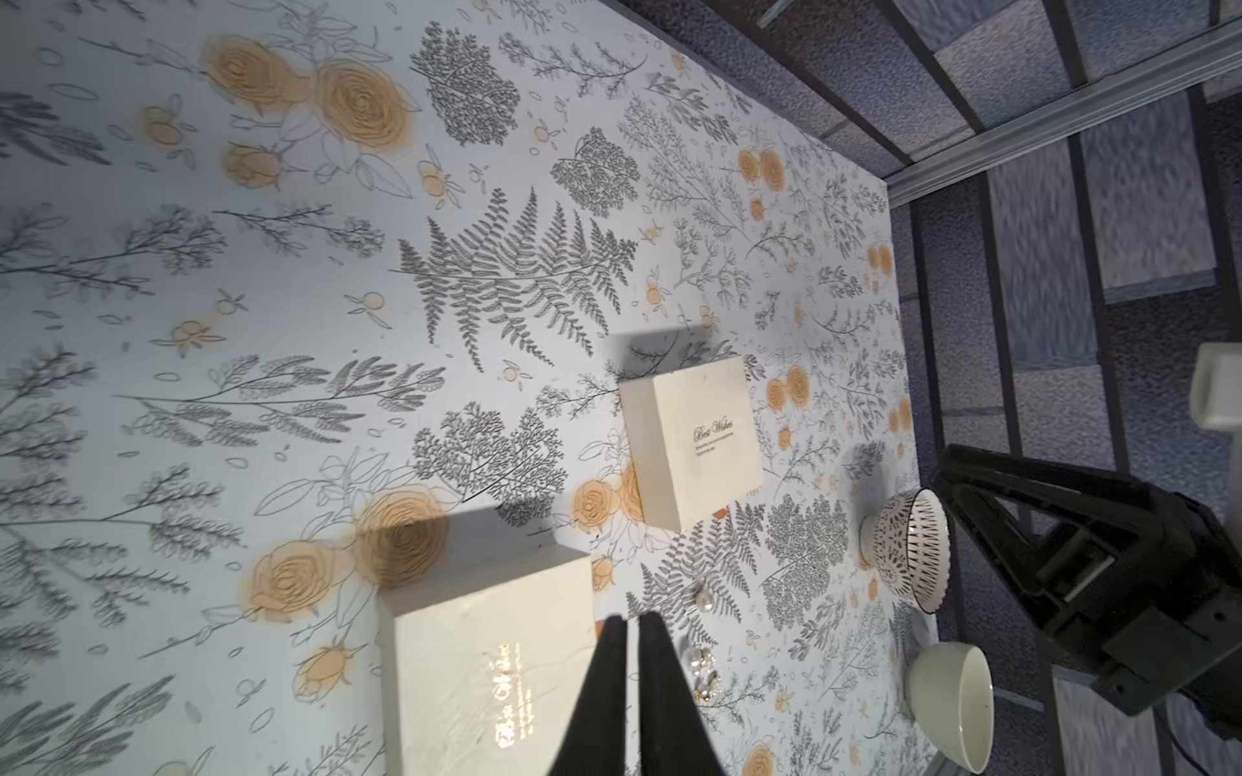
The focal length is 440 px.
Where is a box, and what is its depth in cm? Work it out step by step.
Position in the image: (692, 434)
Edge pixels: (679, 370), (709, 515)
Size in pixels = sqrt((709 - 679)**2 + (515 - 370)**2) = 148 px
Real size ~ 9.0 cm
Distance = focal length * real size / size in pixels = 440 * 9.0 / 148 = 26.8 cm
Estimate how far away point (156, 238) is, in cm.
16.3
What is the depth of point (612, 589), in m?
0.273
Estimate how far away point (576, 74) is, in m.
0.295
